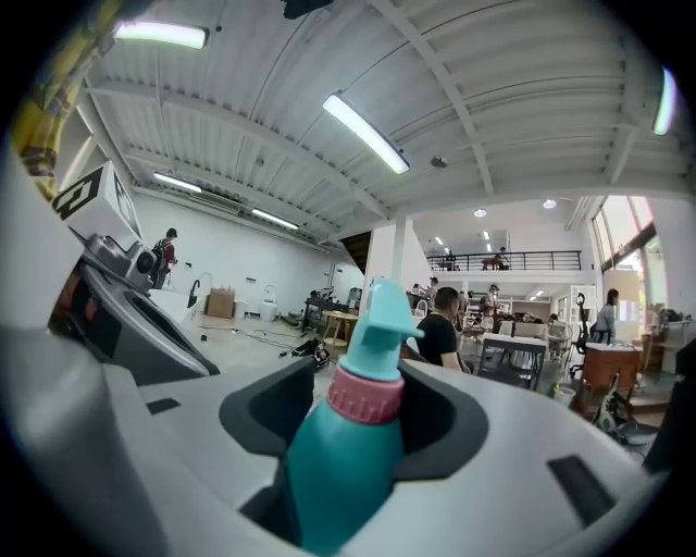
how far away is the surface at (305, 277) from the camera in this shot Around 537.8 cm.
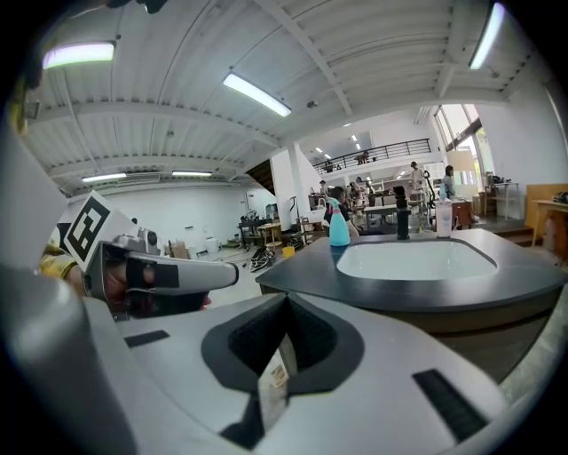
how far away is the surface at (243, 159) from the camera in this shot Around 402.9 cm.
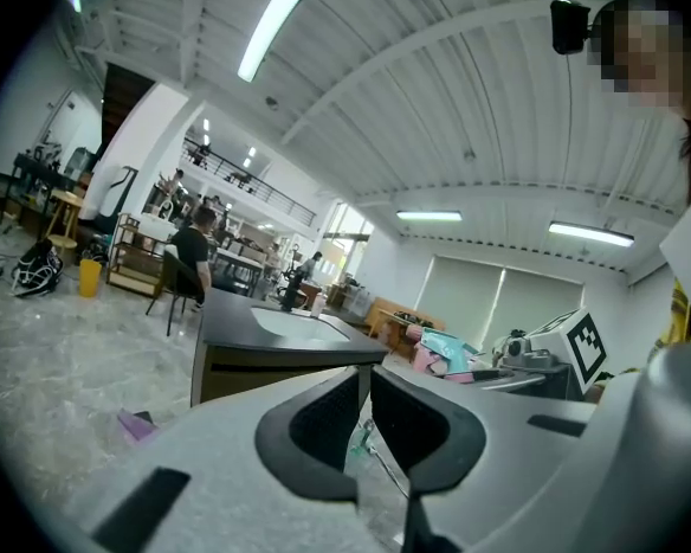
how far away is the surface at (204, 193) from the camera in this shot Around 539.1 cm.
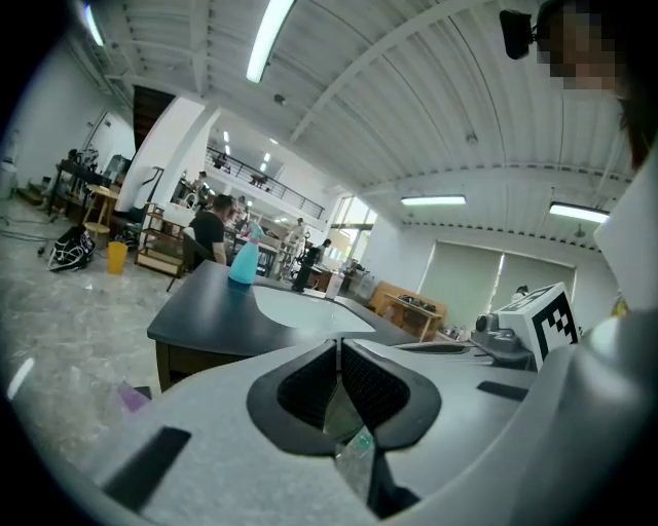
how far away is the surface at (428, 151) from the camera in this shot Around 174.8 cm.
